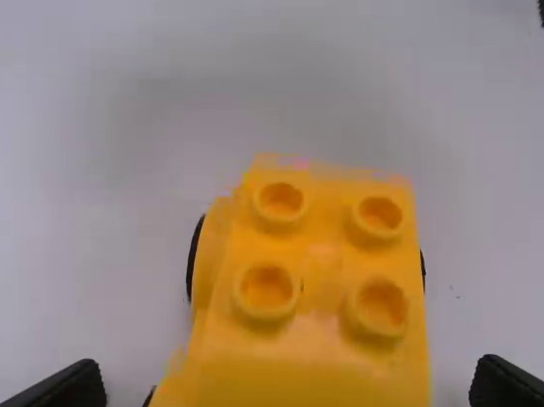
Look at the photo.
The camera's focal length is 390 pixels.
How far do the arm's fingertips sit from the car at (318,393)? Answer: About 1.5 inches.
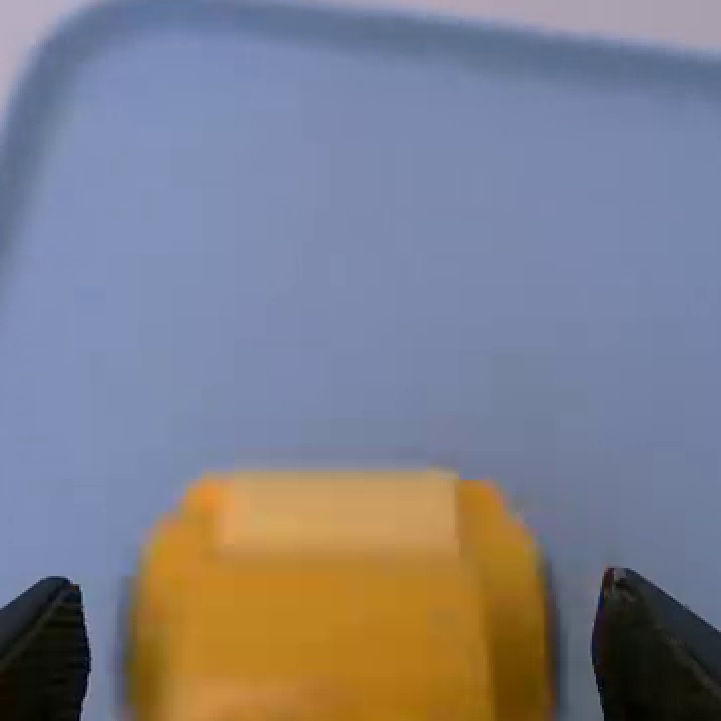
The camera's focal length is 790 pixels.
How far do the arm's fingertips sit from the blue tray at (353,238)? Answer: About 3.8 inches.
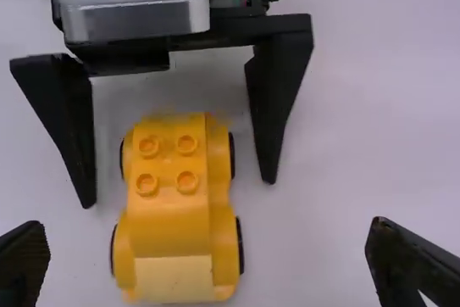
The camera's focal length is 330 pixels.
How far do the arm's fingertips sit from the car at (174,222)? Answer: About 1.5 inches.
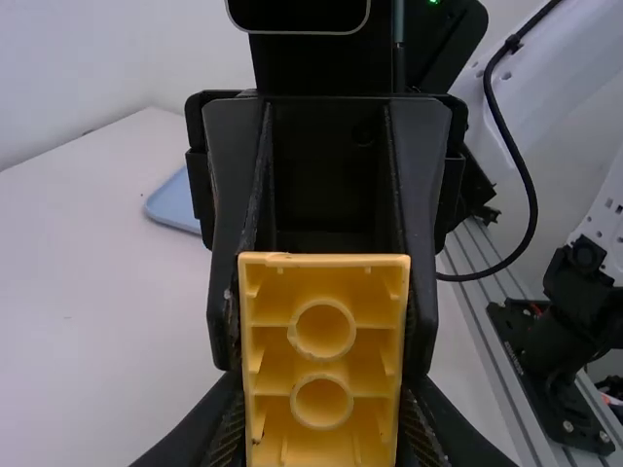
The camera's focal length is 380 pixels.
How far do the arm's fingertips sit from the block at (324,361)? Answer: About 0.9 inches.
